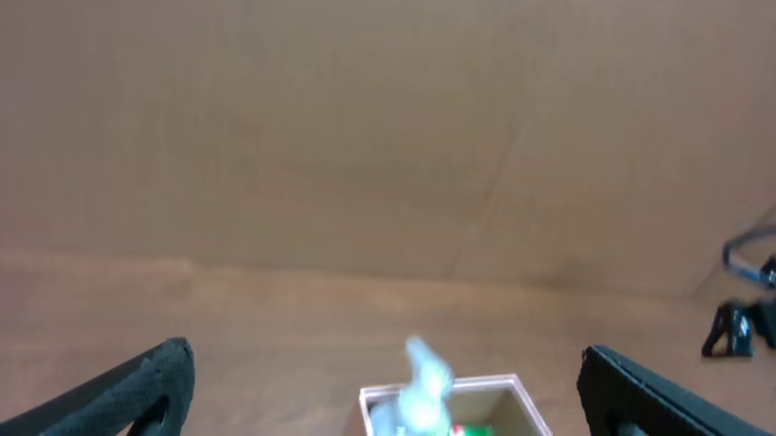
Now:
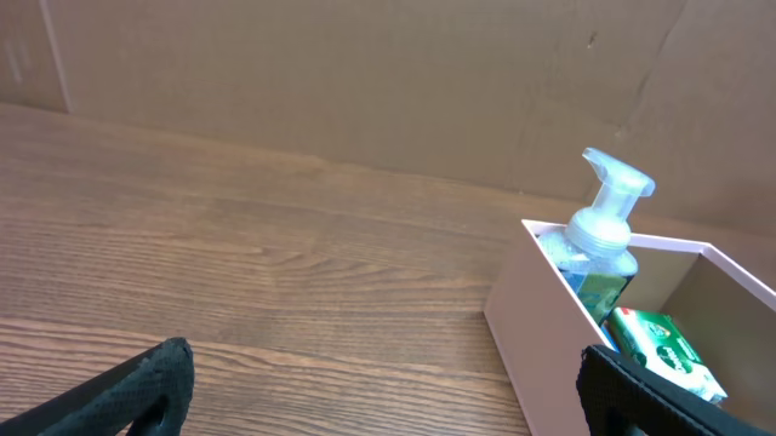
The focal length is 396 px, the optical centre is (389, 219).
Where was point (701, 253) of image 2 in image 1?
[507, 387]
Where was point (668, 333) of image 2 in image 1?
out of view
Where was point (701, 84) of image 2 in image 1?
[534, 188]
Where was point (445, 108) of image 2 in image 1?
[315, 214]
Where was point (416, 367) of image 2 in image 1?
out of view
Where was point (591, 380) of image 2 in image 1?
on the gripper
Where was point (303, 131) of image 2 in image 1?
[171, 239]
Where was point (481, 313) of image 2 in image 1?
out of view
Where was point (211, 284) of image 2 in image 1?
out of view
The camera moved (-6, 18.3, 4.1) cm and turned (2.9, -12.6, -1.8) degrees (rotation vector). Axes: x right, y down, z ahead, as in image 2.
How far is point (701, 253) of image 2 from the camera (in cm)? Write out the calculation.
In image 1: (507, 387)
Lens distortion: small
With the camera's turn undone = (507, 387) rotated by (-2.9, 12.6, 1.8) degrees = (608, 435)
Disparity in y = 435 - 253 = 182 px
Pixels from centre = 435 - 219 = 216 px
Depth = (focal length * move down - pixels from centre * move ahead) / disparity = (396 * 18.3 - 216 * 4.1) / 182 = (7246.8 - 885.6) / 182 = 6361.2 / 182 = 35.0 cm
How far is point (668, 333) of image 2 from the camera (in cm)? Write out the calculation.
In image 1: out of view, so can't triangulate
Estimated depth: about 35.0 cm
